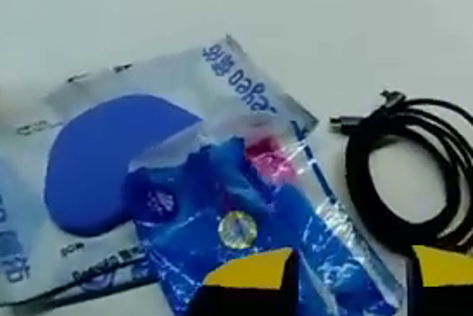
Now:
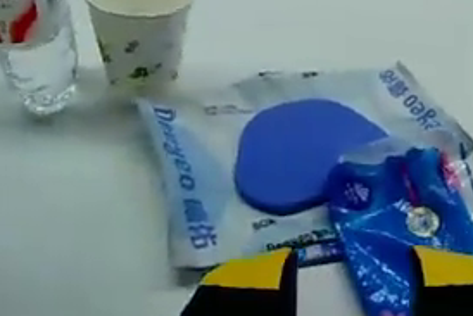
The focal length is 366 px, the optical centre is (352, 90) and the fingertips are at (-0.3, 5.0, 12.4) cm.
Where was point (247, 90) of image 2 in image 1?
[58, 101]
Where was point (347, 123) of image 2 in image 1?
[160, 117]
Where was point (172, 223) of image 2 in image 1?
out of view
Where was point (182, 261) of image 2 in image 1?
[1, 298]
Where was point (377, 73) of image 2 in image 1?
[200, 51]
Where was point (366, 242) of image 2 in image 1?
[177, 259]
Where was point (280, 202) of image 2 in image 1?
[87, 223]
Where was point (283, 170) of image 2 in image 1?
[90, 184]
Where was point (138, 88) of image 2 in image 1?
out of view
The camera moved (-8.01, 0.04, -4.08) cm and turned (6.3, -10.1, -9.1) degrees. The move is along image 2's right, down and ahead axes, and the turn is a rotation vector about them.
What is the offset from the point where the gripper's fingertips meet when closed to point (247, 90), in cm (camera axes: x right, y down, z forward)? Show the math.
Match in image 1: (58, 101)
Lens distortion: too large to triangulate
Depth ≈ 24.8 cm
Right of the camera ≈ -7.3 cm
Down from the camera ≈ 0.0 cm
From the fingertips = (right, down, depth) - fingertips = (-7.3, 0.0, 24.8) - (-0.3, 5.0, 12.4) = (-7.0, -5.0, 12.4) cm
Is that point where the fingertips would close? no
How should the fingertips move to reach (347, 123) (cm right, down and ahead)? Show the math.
Match in image 1: (160, 117)
Lens distortion: too large to triangulate
Depth ≈ 25.5 cm
Right of the camera = (x - centre x) · depth / focal length = (347 - 352) · 25.5 / 366 = -0.3 cm
Down from the camera = (y - centre y) · depth / focal length = (123 - 90) · 25.5 / 366 = 2.3 cm
From the fingertips = (right, down, depth) - fingertips = (-0.3, 2.3, 25.5) - (-0.3, 5.0, 12.4) = (0.0, -2.7, 13.1) cm
Is that point where the fingertips would close? no
